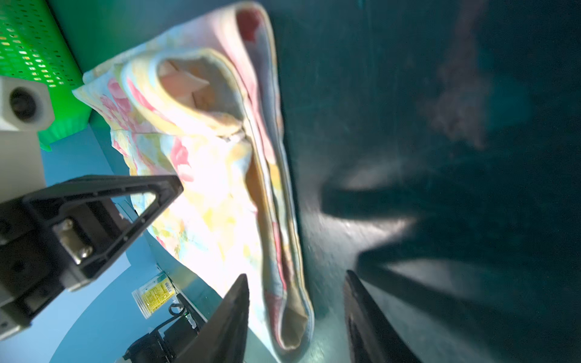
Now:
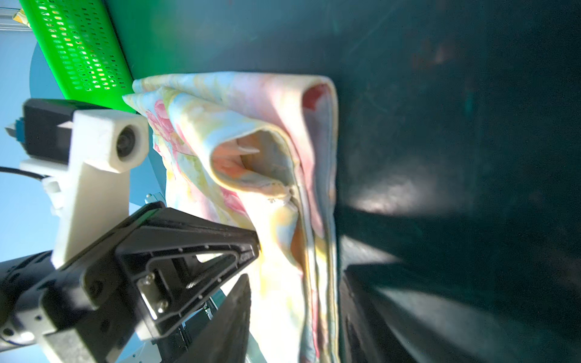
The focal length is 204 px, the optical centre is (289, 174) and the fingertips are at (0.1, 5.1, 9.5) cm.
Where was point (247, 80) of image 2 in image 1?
[193, 21]
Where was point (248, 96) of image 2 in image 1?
[196, 36]
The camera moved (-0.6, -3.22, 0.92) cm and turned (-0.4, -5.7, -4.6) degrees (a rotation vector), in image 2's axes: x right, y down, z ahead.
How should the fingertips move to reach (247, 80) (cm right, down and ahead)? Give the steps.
In image 1: (193, 21)
Lens distortion: small
Corrected for the turn = (193, 21) rotated by (0.4, 5.7, 4.6) degrees = (228, 18)
Disparity in y = 18 − 80 = -62 px
Pixels from centre = 18 − 174 = -156 px
Depth = (focal length × move down − pixels from centre × move ahead) / disparity = (204 × (-3.22) − (-156) × 0.92) / (-62) = (-656.88 − (-143.52)) / (-62) = -513.36 / (-62) = 8.3 cm
Right of the camera ≈ -1.7 cm
Down from the camera ≈ -3.6 cm
From the fingertips = (right, down, depth) − fingertips = (-1.7, -3.6, 8.3) − (0.1, 5.1, 9.5) = (-1.8, -8.7, -1.2) cm
Between the fingers? no
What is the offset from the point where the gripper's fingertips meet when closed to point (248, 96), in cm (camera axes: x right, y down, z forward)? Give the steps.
In image 1: (196, 36)
Lens distortion: small, but non-square pixels can throw off triangulation
Depth by eye ≈ 9.0 cm
Right of the camera ≈ -1.8 cm
Down from the camera ≈ -3.2 cm
From the fingertips = (right, down, depth) − fingertips = (-1.8, -3.2, 9.0) − (0.1, 5.1, 9.5) = (-1.9, -8.3, -0.5) cm
Between the fingers? no
